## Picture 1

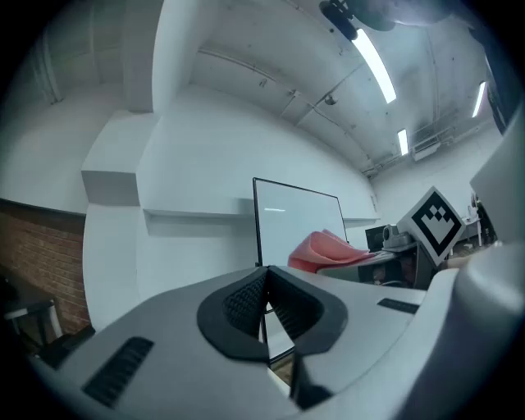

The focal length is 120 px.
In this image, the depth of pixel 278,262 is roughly 2.5 feet.
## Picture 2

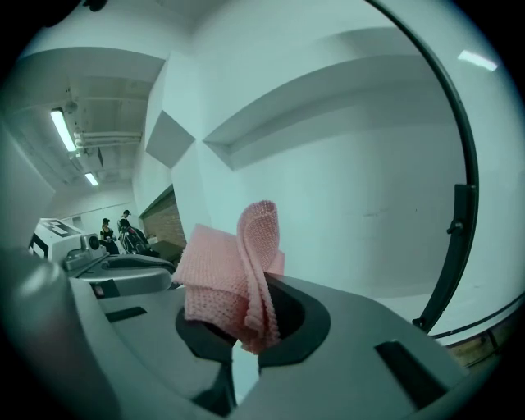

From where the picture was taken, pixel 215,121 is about 1.3 feet away.
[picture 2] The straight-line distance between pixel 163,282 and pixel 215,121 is 1.8 feet.
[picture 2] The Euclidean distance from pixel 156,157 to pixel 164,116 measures 1.1 feet.
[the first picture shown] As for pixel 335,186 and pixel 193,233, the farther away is pixel 335,186.
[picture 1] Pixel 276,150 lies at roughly 4.3 feet from the camera.
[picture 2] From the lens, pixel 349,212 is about 1.2 feet away.
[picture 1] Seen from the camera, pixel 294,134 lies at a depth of 5.5 feet.
